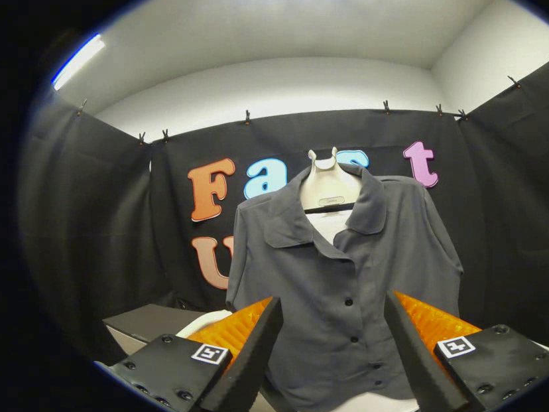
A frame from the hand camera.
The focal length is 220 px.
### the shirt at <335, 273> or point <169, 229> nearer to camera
the shirt at <335, 273>

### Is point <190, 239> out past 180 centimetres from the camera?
nope

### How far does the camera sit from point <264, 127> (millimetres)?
around 1131 millimetres

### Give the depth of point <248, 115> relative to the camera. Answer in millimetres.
around 1163 millimetres

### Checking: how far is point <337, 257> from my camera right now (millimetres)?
around 348 millimetres

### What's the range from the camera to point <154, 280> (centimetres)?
around 107.1 centimetres

